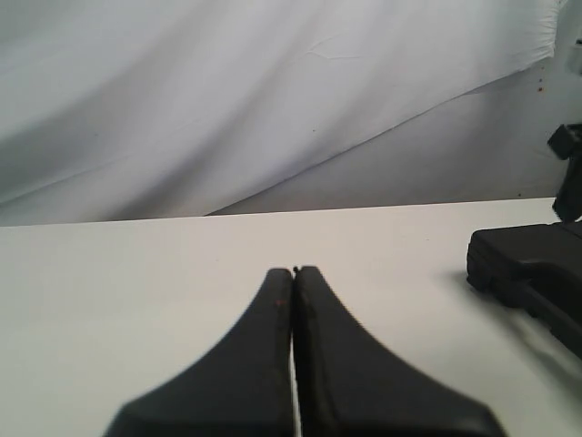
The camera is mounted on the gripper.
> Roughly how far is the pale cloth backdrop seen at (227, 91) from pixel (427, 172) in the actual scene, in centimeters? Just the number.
47.8
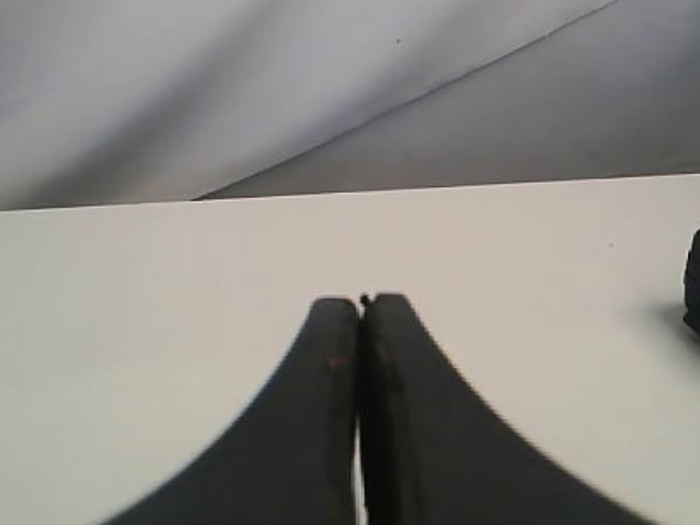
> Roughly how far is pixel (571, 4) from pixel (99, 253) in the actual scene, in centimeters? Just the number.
59.3
